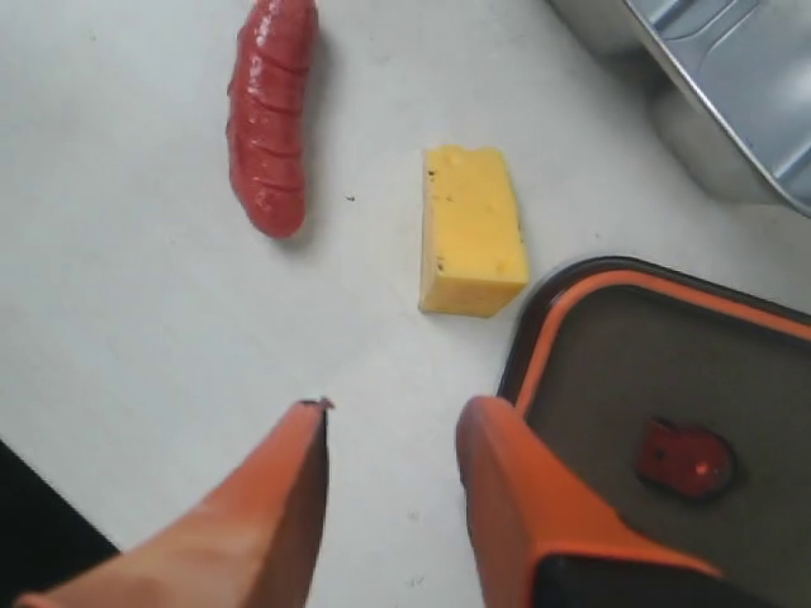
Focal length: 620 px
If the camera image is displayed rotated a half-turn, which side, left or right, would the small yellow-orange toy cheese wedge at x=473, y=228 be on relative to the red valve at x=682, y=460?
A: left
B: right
B

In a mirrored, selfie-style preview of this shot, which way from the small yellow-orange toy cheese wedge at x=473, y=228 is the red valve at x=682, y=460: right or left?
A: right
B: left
B

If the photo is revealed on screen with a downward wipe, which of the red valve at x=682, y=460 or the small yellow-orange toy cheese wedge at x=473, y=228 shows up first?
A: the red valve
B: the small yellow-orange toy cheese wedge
B

